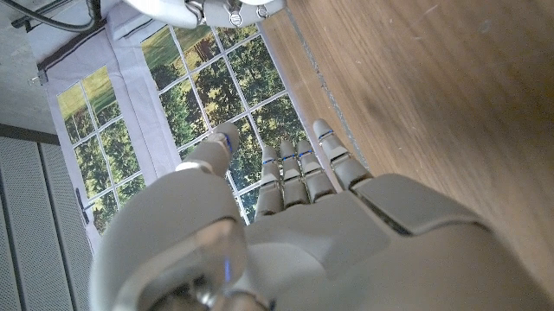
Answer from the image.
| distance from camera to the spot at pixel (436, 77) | 11.6 cm |
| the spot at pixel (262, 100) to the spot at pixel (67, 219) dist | 139.1 cm |
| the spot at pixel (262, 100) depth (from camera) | 59.1 cm |
